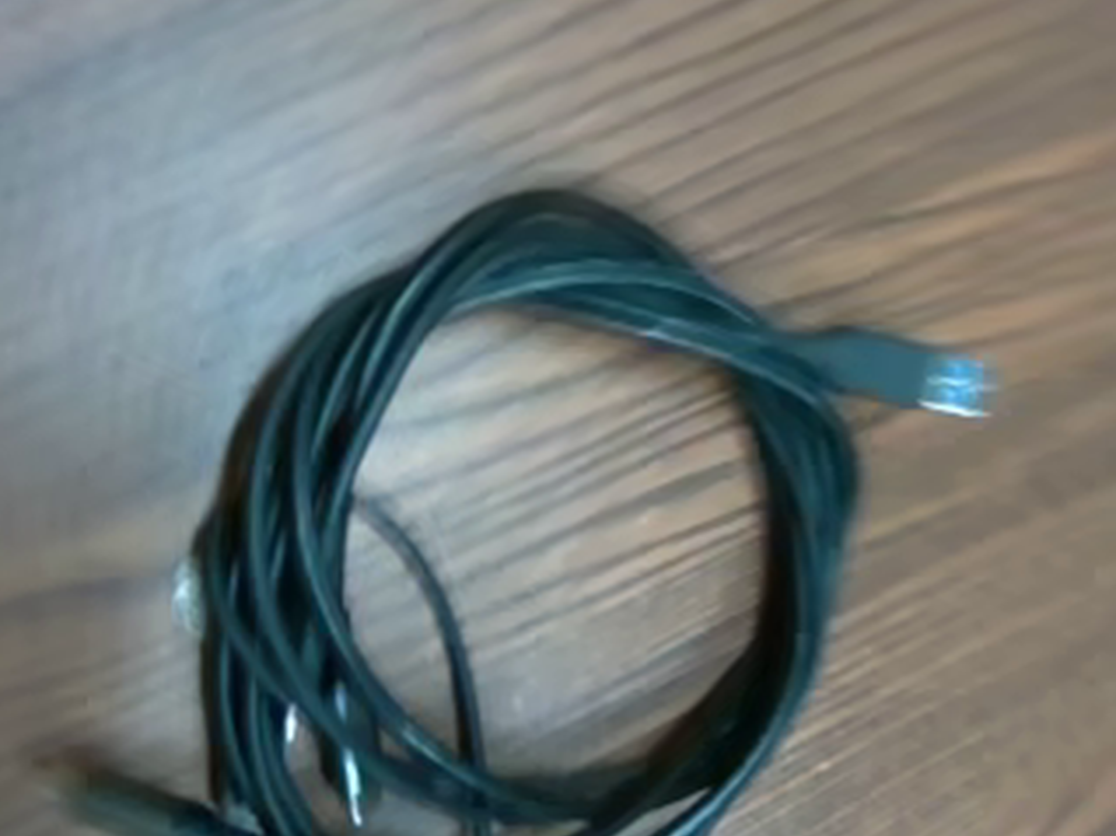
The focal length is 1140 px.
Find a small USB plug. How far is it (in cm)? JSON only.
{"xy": [876, 365], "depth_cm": 24.3}
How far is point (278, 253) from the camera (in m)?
0.217
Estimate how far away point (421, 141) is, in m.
0.228
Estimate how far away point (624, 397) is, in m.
0.249
